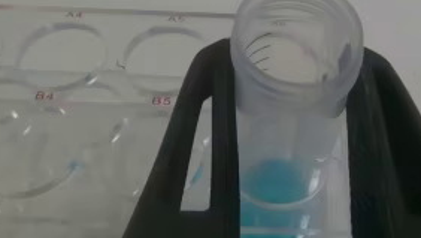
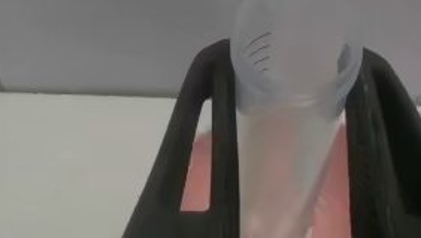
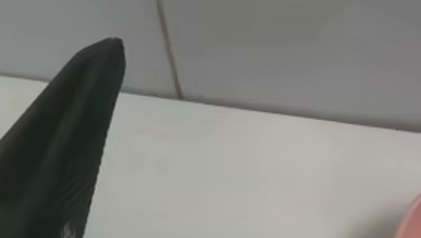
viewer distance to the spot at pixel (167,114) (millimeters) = 386
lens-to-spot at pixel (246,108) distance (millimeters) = 388
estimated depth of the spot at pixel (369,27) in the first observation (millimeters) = 268
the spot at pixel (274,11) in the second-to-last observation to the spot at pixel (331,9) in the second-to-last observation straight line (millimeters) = 14
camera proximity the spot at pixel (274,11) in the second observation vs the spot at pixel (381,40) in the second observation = spot at pixel (274,11) in the second observation
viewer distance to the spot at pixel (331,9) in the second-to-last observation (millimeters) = 113
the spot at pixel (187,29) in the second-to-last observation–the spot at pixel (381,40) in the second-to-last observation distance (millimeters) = 141
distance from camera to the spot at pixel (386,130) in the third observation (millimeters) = 357
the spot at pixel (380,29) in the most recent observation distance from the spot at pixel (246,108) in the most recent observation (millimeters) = 132
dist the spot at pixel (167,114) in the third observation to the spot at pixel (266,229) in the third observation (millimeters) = 121
